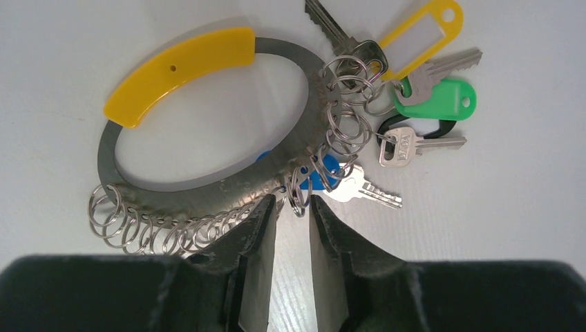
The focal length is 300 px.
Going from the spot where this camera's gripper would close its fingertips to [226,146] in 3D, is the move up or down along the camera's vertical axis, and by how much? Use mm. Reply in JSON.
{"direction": "up", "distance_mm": 27}

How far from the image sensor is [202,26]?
0.139 meters

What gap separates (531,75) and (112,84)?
0.742 feet

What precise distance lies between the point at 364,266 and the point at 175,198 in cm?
12.5

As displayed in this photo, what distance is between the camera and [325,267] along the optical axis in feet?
0.249

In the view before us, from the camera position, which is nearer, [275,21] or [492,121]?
[275,21]

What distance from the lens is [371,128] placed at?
167mm

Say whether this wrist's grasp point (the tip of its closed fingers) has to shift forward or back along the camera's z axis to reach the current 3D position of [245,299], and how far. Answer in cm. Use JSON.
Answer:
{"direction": "back", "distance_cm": 9.7}

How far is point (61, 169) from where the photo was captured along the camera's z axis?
0.501 ft

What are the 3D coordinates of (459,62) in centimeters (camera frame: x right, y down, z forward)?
(8.9, -5.6, 16.0)

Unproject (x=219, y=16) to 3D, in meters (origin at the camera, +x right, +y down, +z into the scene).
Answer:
(-0.036, -0.070, 0.139)

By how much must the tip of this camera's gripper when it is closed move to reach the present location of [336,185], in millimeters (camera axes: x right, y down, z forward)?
(25, -6, 21)

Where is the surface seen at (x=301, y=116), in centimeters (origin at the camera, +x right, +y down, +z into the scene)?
(0.3, -2.6, 15.6)

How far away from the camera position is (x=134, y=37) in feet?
0.449

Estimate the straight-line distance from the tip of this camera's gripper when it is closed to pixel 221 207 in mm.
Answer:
42

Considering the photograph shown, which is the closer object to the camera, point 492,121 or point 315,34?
point 315,34

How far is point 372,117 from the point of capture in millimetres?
164

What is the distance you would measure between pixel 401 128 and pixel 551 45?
9.6cm

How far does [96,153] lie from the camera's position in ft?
0.499

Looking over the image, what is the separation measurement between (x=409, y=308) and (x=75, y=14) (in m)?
0.170

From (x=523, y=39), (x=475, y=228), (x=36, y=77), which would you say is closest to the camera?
(x=36, y=77)

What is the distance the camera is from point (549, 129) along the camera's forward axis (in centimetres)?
18.4

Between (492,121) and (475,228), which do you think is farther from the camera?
(475,228)

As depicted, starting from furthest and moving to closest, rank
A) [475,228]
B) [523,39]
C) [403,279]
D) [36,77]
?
[475,228], [523,39], [36,77], [403,279]

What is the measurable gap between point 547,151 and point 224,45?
0.681 ft

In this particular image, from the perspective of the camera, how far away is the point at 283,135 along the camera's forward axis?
16.1 centimetres

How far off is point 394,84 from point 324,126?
44mm
